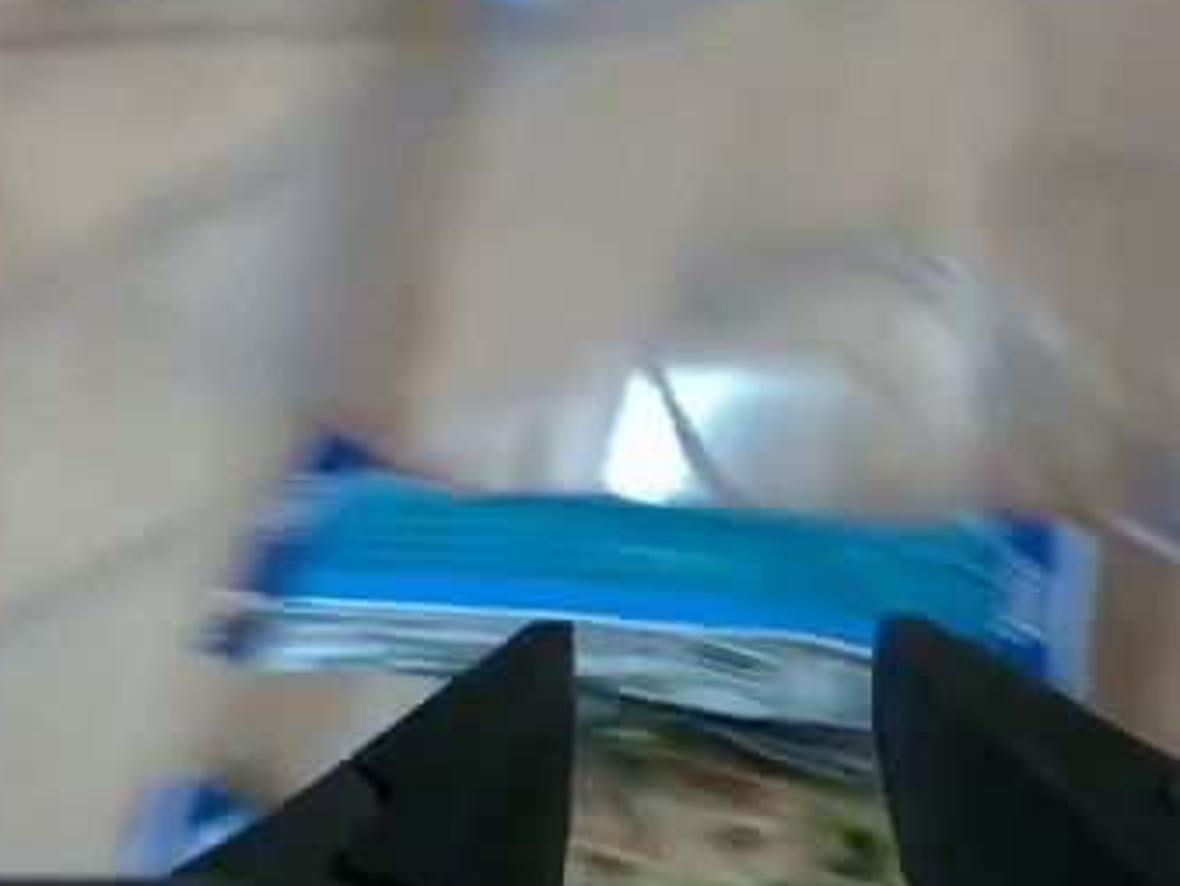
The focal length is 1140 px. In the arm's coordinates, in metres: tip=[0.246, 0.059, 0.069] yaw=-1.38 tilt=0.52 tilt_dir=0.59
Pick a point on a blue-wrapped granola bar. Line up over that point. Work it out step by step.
Blue-wrapped granola bar: at (656, 586)
Spot straight below the gripper: (788, 656)
Offset right in the image ≈ -0.020 m
Offset up in the image ≈ 0.011 m
Image right, in the arm's axes = (cos(yaw), sin(yaw)) = (cos(-1.38), sin(-1.38)) = (0.190, -0.982)
Image up, in the arm's axes = (-sin(yaw), cos(yaw)) = (0.982, 0.190)
Move = offset right × image right + offset up × image up = -0.020 × (0.190, -0.982) + 0.011 × (0.982, 0.190) = (0.007, 0.022) m
New position = tip + move = (0.246, 0.059) + (0.007, 0.022) = (0.253, 0.081) m
Length of the move = √(0.007² + 0.022²) = 0.023 m
Lined up already (within 0.02 m)? 0.023 ≥ 0.02, so no
